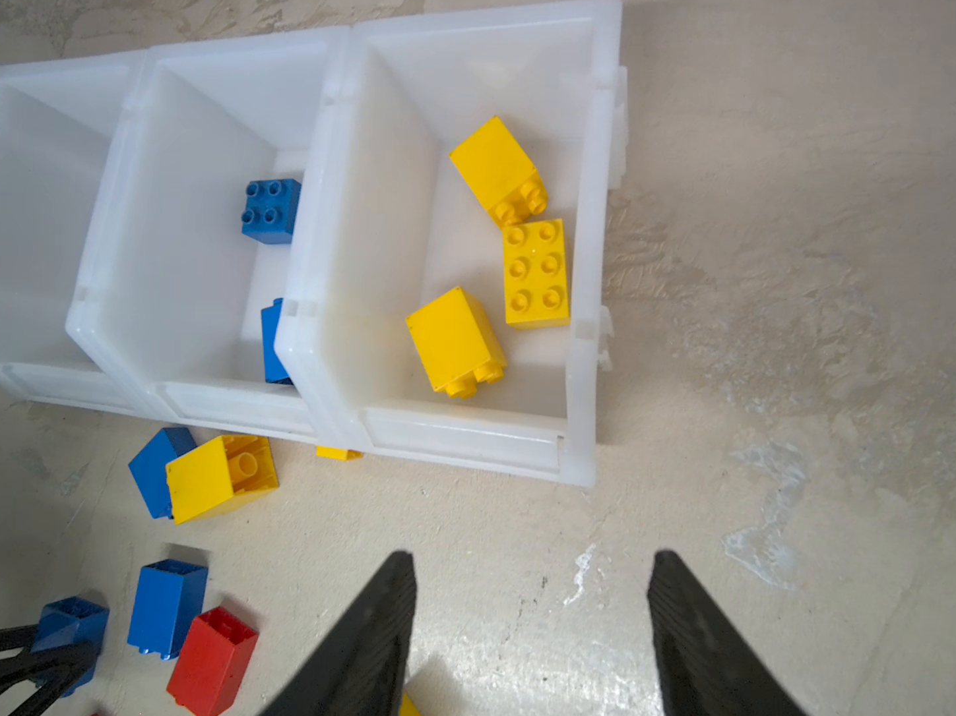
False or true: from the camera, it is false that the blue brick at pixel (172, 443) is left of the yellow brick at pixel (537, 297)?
false
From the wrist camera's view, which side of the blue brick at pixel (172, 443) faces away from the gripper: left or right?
left
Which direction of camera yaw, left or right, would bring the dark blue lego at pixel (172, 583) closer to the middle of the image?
left
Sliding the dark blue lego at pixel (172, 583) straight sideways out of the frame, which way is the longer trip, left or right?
right
